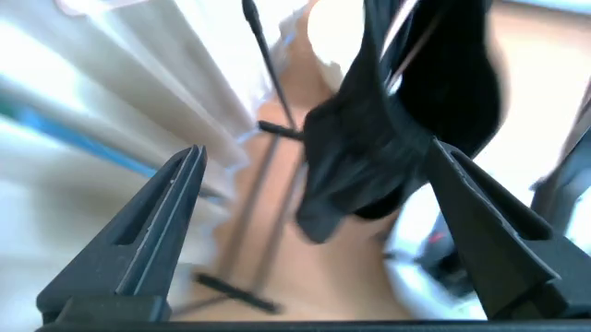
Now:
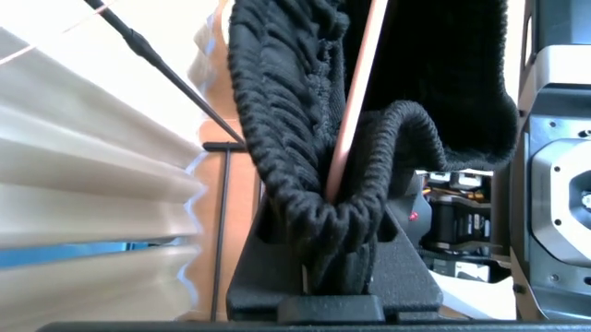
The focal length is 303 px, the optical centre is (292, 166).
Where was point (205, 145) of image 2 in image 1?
[260, 123]
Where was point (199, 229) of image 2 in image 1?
[234, 195]
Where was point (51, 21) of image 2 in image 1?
out of view
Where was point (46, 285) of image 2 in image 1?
[116, 189]
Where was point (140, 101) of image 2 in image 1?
[223, 66]
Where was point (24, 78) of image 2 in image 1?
[153, 18]
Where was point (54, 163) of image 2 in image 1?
[151, 93]
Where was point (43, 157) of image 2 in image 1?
[146, 85]
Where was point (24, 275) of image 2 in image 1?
[106, 174]
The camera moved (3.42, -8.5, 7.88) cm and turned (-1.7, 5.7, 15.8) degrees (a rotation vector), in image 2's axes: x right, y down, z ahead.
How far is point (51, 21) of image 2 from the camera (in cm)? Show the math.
In image 1: out of view, so can't triangulate
Depth by eye ~ 59.9 cm
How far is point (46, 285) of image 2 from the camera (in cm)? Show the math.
In image 1: (116, 189)
Lens distortion: small
With the camera's turn undone = (116, 189) rotated by (1.7, -5.7, -15.8) degrees = (87, 235)
Parallax in y = 235 - 285 = -50 px
Pixels from centre = 235 - 166 = 69 px
Depth = (focal length * move down - pixels from centre * move ahead) / parallax = (303 * (-8.5) - 69 * 7.88) / (-50) = (-2575.5 - 543.72) / (-50) = -3119.22 / (-50) = 62.4 cm
